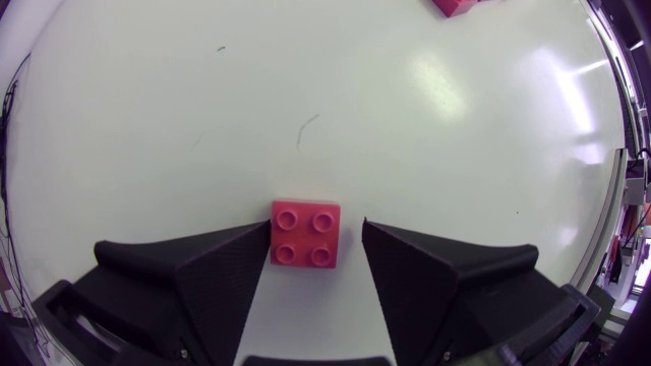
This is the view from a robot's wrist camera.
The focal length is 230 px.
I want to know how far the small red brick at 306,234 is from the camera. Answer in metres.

0.108 metres.

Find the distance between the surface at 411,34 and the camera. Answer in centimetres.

12.8 centimetres.

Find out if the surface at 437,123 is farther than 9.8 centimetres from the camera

Yes.

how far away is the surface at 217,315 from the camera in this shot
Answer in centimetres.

6.3 centimetres.

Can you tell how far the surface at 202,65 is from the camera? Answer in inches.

5.0 inches.

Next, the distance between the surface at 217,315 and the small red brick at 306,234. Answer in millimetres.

58 millimetres.

